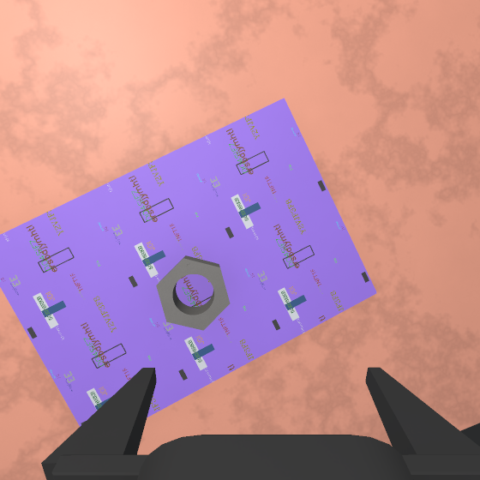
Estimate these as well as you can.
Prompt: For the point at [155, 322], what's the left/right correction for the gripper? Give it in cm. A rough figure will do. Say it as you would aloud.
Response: left: six centimetres

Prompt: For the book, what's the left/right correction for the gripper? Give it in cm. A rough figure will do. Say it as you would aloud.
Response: left: six centimetres

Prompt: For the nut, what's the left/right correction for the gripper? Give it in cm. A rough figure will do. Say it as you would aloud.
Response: left: four centimetres

